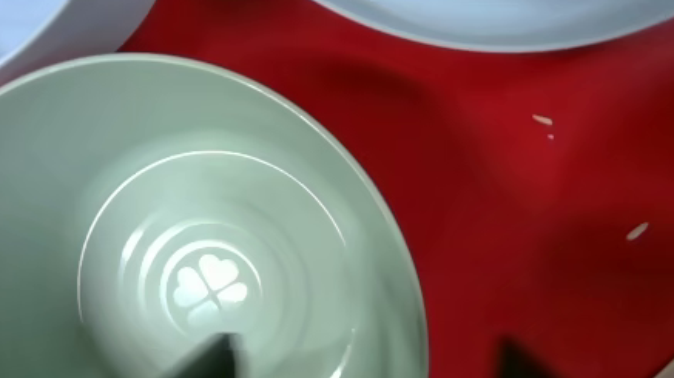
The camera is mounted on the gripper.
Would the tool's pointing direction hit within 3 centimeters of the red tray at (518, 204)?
no
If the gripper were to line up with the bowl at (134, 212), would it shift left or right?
left
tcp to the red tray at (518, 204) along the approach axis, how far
approximately 5.7 centimeters
